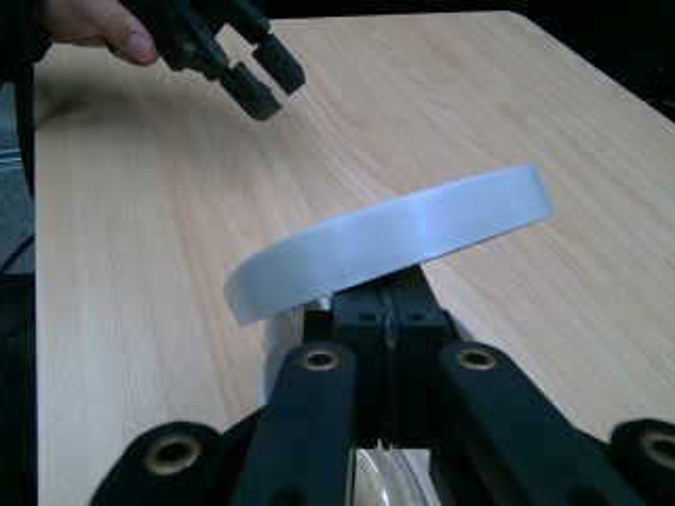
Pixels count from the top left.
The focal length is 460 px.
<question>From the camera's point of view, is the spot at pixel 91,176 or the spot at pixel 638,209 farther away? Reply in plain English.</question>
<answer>The spot at pixel 638,209, it's more distant.</answer>
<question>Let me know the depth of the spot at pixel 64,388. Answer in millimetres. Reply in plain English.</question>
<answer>Somewhere near 225 mm.</answer>
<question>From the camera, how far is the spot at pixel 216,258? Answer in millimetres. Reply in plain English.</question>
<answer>Depth: 291 mm.</answer>
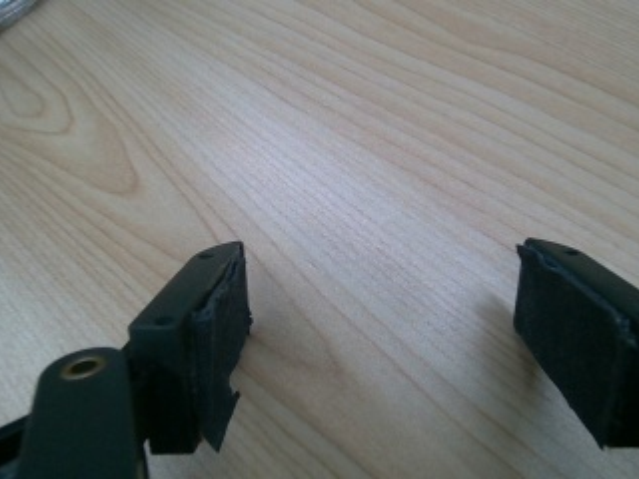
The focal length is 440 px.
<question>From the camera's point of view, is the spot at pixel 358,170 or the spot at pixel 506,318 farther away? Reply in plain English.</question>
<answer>The spot at pixel 358,170, it's more distant.</answer>
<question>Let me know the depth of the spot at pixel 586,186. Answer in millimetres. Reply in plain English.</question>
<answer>Somewhere near 125 mm.</answer>
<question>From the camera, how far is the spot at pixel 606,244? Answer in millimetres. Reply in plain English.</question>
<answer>Depth: 116 mm.</answer>
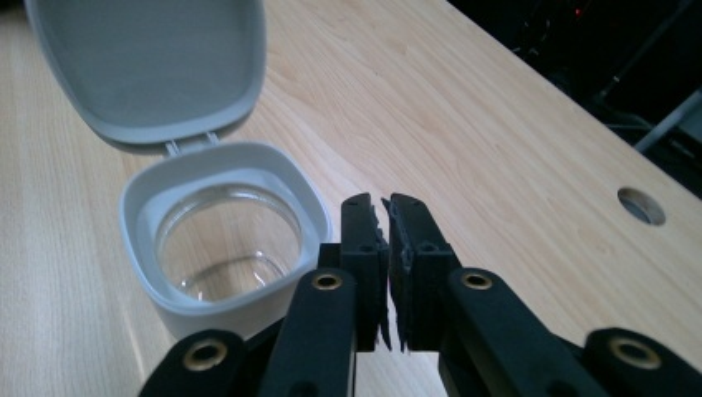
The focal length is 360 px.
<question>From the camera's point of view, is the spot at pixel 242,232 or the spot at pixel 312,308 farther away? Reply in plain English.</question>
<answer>The spot at pixel 242,232, it's more distant.</answer>
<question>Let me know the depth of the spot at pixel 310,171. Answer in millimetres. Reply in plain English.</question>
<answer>Somewhere near 306 mm.</answer>
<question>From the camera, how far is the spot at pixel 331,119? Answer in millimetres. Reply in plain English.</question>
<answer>Depth: 353 mm.</answer>
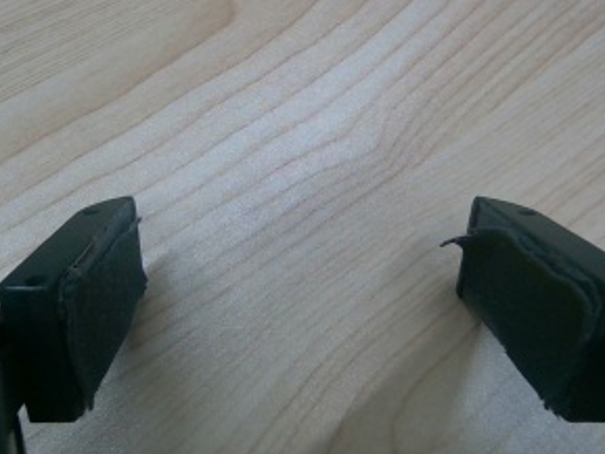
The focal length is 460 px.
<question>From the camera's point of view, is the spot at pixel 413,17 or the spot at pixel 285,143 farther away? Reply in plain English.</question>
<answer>The spot at pixel 413,17, it's more distant.</answer>
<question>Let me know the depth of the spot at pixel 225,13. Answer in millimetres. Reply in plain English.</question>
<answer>Somewhere near 146 mm.</answer>
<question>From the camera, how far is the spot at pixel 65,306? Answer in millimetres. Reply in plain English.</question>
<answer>Depth: 60 mm.</answer>
